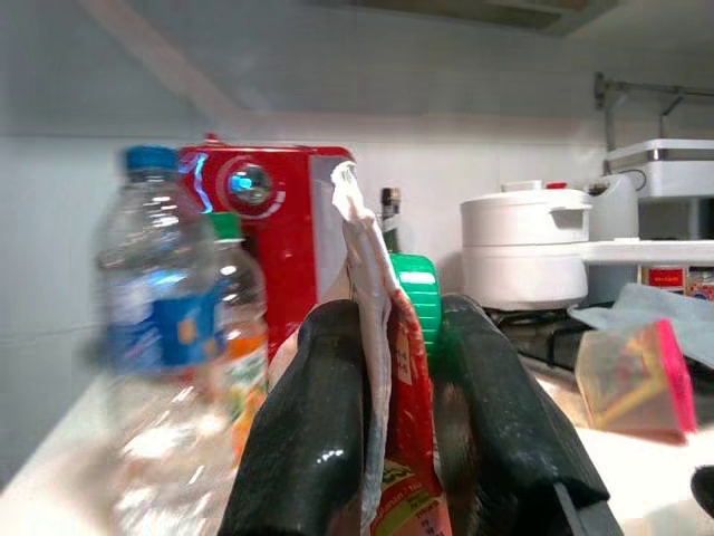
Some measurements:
[INFO] straight-line distance the surface at 166,192 to the thin red-and-white snack packet at 384,367: 7.8 inches.
[INFO] more distant of the thin red-and-white snack packet at 384,367 / the surface at 503,223: The surface at 503,223.
[INFO] farther from lens, the surface at 610,47 or the surface at 256,305: The surface at 610,47.
